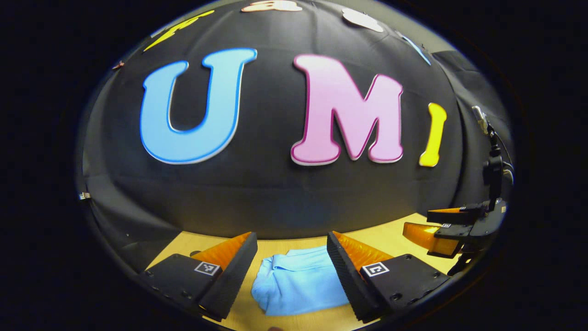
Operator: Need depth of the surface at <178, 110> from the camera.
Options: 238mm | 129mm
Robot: 238mm
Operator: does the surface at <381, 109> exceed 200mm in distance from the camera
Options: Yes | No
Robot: Yes
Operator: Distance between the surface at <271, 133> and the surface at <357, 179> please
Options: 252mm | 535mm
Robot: 252mm
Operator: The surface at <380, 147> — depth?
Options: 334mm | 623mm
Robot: 334mm
